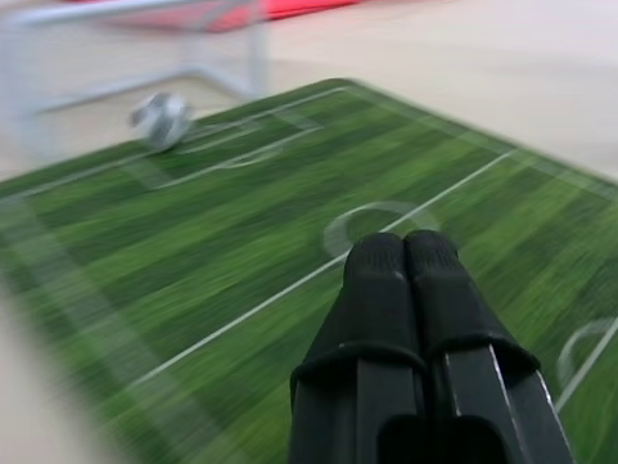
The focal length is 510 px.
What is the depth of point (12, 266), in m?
0.146
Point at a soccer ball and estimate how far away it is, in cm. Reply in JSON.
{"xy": [161, 121], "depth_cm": 20.4}
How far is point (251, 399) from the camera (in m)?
0.116
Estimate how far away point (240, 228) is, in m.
0.171
